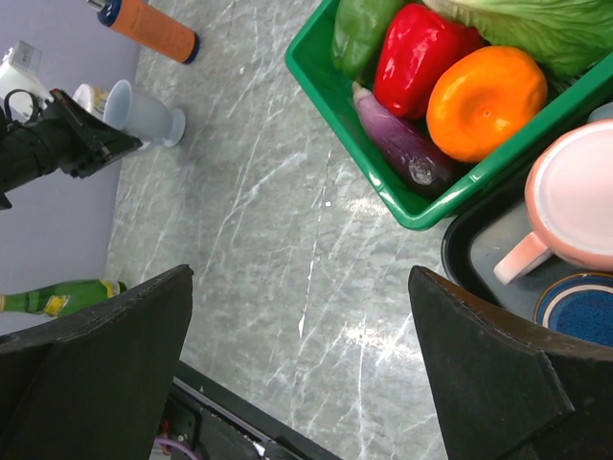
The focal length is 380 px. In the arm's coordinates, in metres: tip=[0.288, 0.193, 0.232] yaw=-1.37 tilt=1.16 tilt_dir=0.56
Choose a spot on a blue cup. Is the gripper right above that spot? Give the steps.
Blue cup: at (579, 307)
Where the gripper would land: (472, 281)
Gap right in the picture ≈ 0.079 m
Gap up in the picture ≈ -0.016 m
Picture right, in the arm's axes = (cos(yaw), sin(yaw)) = (cos(-1.37), sin(-1.37)) = (0.199, -0.980)
Picture up, in the arm's axes = (-sin(yaw), cos(yaw)) = (0.980, 0.199)
Move = gap right * picture right + gap up * picture up = 0.079 * (0.199, -0.980) + (-0.016) * (0.980, 0.199) = (0.000, -0.081) m
New position = tip + move = (0.288, 0.193) + (0.000, -0.081) = (0.288, 0.112) m
Length of the move = sqrt(0.000^2 + (-0.081)^2) = 0.081 m
Lined up (within 0.02 m)? 0.081 >= 0.02, so no
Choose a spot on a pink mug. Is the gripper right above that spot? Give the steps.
Pink mug: at (574, 202)
Where the gripper would land: (472, 281)
Gap right in the picture ≈ 0.083 m
Gap up in the picture ≈ 0.041 m
Picture right, in the arm's axes = (cos(yaw), sin(yaw)) = (cos(-1.37), sin(-1.37)) = (0.199, -0.980)
Picture up, in the arm's axes = (-sin(yaw), cos(yaw)) = (0.980, 0.199)
Move = gap right * picture right + gap up * picture up = 0.083 * (0.199, -0.980) + 0.041 * (0.980, 0.199) = (0.057, -0.073) m
New position = tip + move = (0.288, 0.193) + (0.057, -0.073) = (0.345, 0.120) m
Length of the move = sqrt(0.057^2 + (-0.073)^2) = 0.093 m
Lined up (within 0.02 m)? 0.093 >= 0.02, so no
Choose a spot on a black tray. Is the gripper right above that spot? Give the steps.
Black tray: at (460, 259)
Where the gripper would land: (472, 281)
Gap right in the picture ≈ -0.006 m
Gap up in the picture ≈ 0.019 m
Picture right, in the arm's axes = (cos(yaw), sin(yaw)) = (cos(-1.37), sin(-1.37)) = (0.199, -0.980)
Picture up, in the arm's axes = (-sin(yaw), cos(yaw)) = (0.980, 0.199)
Move = gap right * picture right + gap up * picture up = -0.006 * (0.199, -0.980) + 0.019 * (0.980, 0.199) = (0.017, 0.010) m
New position = tip + move = (0.288, 0.193) + (0.017, 0.010) = (0.305, 0.203) m
Length of the move = sqrt(0.017^2 + 0.010^2) = 0.01972 m
Lined up (within 0.02 m)? 0.01972 < 0.02, so yes
